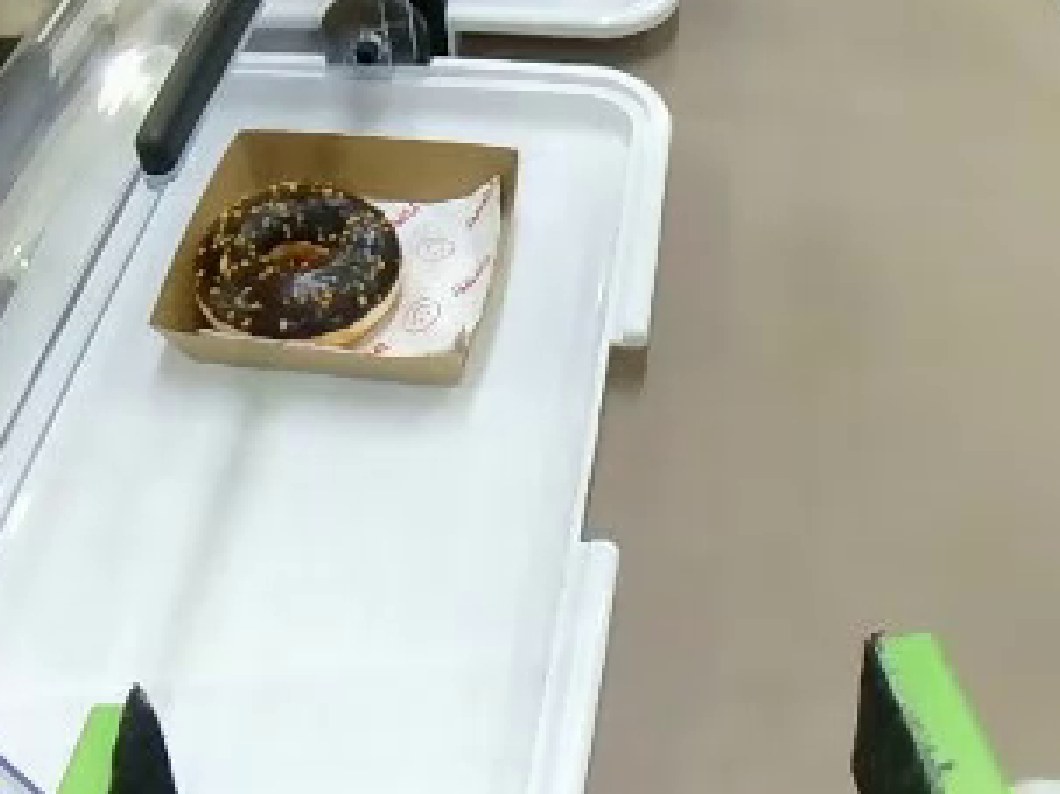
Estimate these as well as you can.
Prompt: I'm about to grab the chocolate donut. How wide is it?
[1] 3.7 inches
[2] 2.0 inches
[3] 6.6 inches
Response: 1

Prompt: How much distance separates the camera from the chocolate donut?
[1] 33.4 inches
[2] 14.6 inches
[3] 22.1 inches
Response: 3

